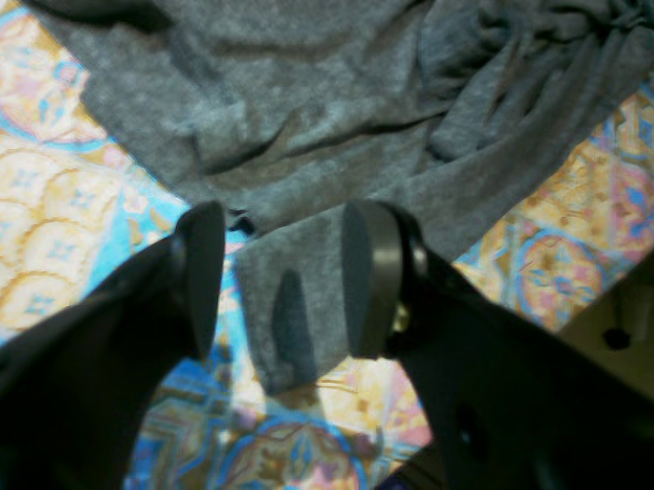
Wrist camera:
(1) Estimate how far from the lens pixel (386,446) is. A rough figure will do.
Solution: 23 cm
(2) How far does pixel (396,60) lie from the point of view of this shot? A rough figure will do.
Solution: 27 cm
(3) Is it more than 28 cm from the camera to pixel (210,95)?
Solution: no
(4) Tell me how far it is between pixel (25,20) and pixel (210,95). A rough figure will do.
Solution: 10 cm
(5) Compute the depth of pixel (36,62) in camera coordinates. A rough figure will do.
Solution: 19 cm
